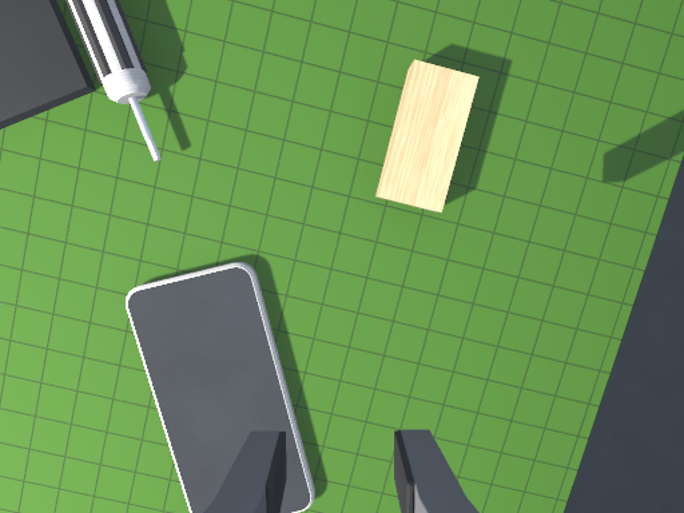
Question: Depth estimate for the screwdriver at pixel (114,56), please. (in cm) Roughly is fine.
Answer: 21

Question: Has the phone at pixel (215,377) got more than 20 cm of space between it and the camera? Answer yes or no.
Answer: yes

Question: Next: pixel (465,430) or pixel (640,303), which is closer to the camera?
Answer: pixel (465,430)

Question: What's the depth to the block at pixel (426,135), in cm? Roughly is fine.
Answer: 22

Question: camera to pixel (675,94) distance pls
(in cm) Roughly is fine.
Answer: 23

Question: What's the distance to pixel (237,79) from the camera position, in cm? Roughly is fine.
Answer: 23

Question: Range to pixel (384,494), in cm? Roughly is fine.
Answer: 26

Question: what's the real distance the block at pixel (426,135) to pixel (237,79)
(in cm) Roughly is fine.
Answer: 10

